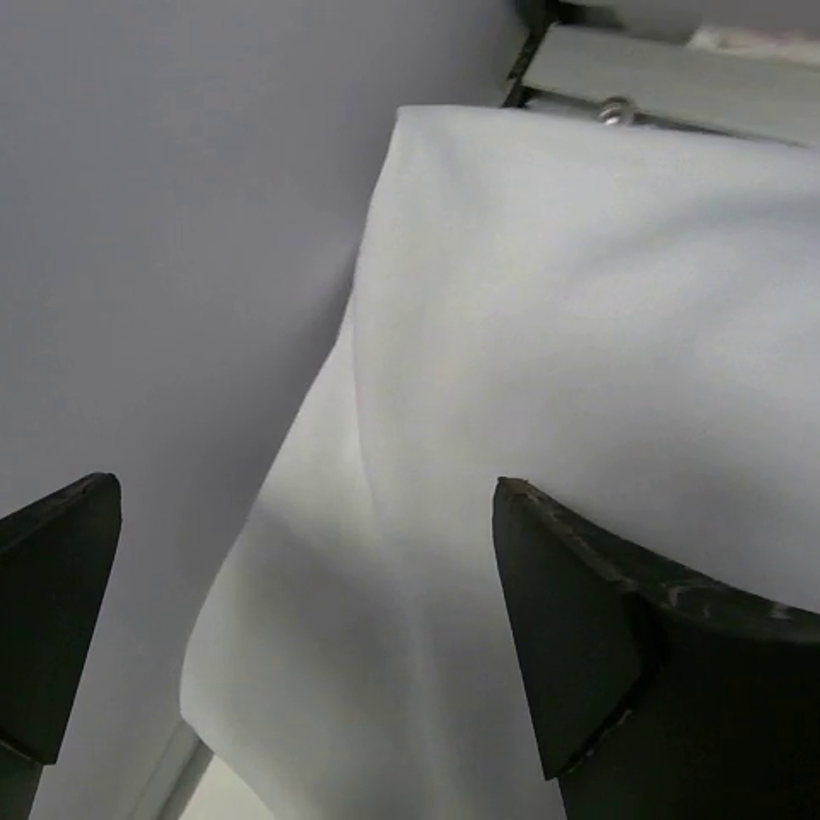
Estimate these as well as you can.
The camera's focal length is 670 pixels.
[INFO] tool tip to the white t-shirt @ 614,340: 93 millimetres
